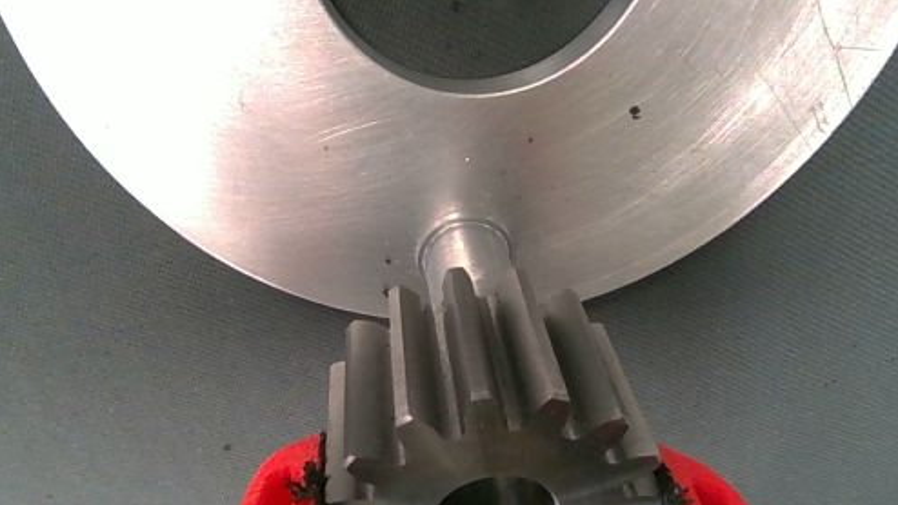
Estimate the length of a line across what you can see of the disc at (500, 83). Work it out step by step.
Actual size ≈ 12.9 cm
Endpoints: (39, 83), (869, 83)
Apparent size = 869 - 39 = 830 px
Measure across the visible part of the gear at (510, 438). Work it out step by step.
Actual size ≈ 3.8 cm
Endpoints: (328, 438), (651, 438)
Apparent size = 651 - 328 = 323 px
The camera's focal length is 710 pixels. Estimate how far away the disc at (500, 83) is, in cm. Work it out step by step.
Distance = focal length · actual size / apparent size = 710 · 12.9 / 830 = 11.0 cm
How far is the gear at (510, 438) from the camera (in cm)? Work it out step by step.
Distance = focal length · actual size / apparent size = 710 · 3.8 / 323 = 8.4 cm
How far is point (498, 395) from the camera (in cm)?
7.8
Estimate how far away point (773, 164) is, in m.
0.119
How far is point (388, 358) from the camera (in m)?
0.088
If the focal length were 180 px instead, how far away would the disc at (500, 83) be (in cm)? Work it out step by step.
Distance = focal length · actual size / apparent size = 180 · 12.9 / 830 = 2.8 cm
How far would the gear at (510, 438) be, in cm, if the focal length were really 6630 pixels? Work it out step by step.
Distance = focal length · actual size / apparent size = 6630 · 3.8 / 323 = 78.0 cm
